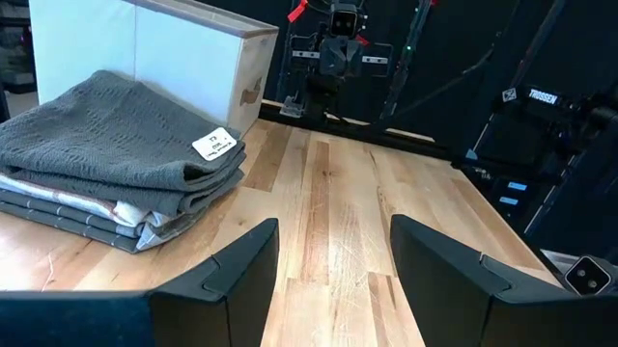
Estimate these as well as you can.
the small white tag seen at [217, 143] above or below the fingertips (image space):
above
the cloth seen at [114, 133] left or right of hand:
left
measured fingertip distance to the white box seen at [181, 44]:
396 millimetres
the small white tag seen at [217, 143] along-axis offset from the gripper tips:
296 millimetres
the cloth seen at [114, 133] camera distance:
373 millimetres
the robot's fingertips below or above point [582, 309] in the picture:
above
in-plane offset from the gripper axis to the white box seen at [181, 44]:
182 millimetres left, then 79 millimetres up
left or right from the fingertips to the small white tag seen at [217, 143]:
left
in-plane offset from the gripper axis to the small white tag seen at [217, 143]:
132 millimetres left, then 41 millimetres down
